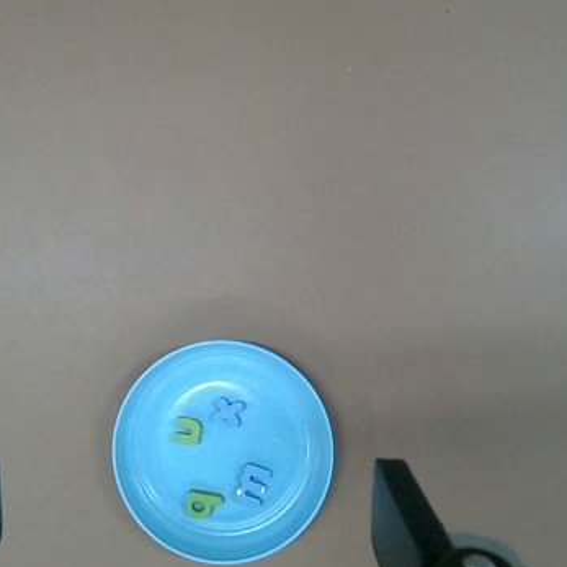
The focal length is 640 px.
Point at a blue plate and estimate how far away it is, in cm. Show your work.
Position in the image: (147, 428)
Edges: (223, 340), (223, 564)
Apparent size = 564 - 340 = 224 px
Physical size ≈ 20.0 cm
Distance = focal length * physical size / apparent size = 640 * 20.0 / 224 = 57.1 cm
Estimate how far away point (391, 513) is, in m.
0.131
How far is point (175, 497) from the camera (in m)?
0.586
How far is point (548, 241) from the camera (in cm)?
58.9
